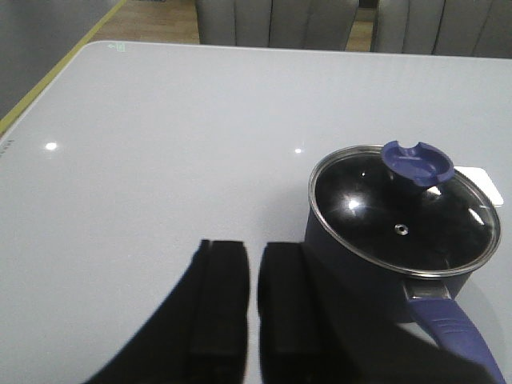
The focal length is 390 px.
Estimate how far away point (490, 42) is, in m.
1.22
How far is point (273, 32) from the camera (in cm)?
130.8
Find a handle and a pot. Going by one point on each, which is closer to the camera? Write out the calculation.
Handle: at (438, 315), depth ~ 28.1 cm
Pot: at (402, 227), depth ~ 33.3 cm
Depths: 28.1 < 33.3
Closer: handle
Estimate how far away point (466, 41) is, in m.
1.25
